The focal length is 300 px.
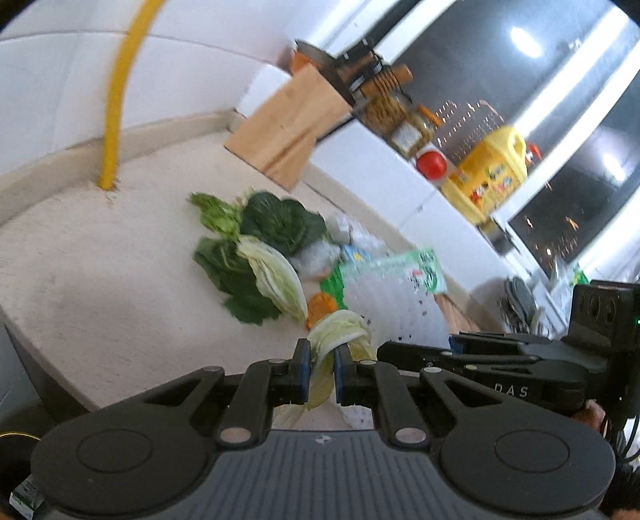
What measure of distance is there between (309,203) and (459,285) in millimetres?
421

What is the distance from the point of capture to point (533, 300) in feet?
1.908

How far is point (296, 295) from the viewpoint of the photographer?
0.983 ft

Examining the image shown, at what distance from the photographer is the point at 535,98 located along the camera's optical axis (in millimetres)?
509

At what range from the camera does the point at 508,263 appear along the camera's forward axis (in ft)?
2.117

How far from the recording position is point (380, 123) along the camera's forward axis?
54.9 centimetres

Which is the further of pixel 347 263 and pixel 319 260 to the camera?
pixel 347 263

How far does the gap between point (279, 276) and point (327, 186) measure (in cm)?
36.6

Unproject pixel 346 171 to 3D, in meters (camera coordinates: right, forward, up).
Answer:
(0.051, 0.592, 0.217)

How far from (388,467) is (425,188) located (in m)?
0.613

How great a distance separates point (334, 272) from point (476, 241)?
417 millimetres

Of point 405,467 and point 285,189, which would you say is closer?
point 405,467

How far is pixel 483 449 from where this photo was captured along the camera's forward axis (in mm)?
50

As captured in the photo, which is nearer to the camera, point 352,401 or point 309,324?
point 352,401

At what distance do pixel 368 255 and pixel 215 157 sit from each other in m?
0.299

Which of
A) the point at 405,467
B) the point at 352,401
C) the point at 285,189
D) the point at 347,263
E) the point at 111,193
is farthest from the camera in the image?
the point at 285,189

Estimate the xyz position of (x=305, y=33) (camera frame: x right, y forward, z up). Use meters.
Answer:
(-0.037, 0.506, 0.544)

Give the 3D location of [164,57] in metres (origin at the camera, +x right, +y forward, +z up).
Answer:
(-0.184, 0.242, 0.257)

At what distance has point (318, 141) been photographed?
19.25 inches

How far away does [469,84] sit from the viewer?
1.773 feet

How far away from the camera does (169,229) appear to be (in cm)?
29.1

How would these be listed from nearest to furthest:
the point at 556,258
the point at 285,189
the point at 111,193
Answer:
the point at 111,193 < the point at 285,189 < the point at 556,258

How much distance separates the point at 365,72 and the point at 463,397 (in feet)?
1.639
